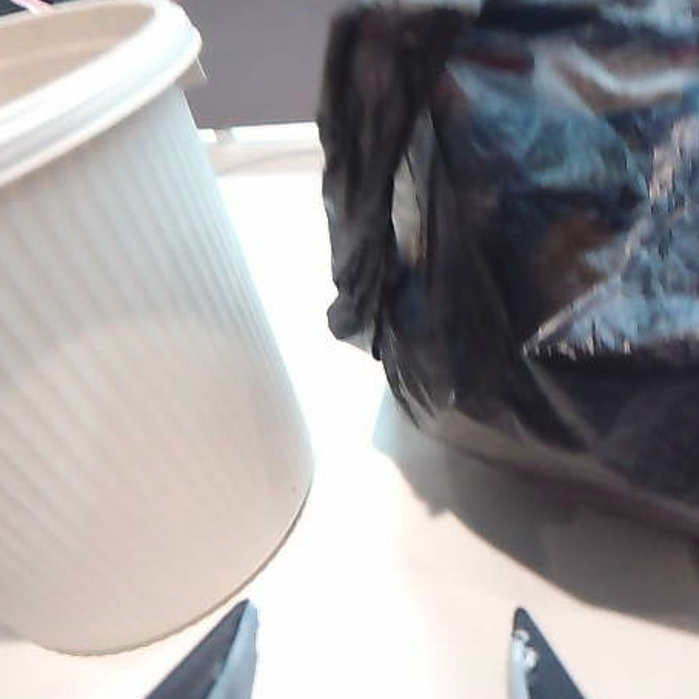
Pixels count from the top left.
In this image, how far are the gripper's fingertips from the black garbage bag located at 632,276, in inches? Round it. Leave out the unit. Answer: 6
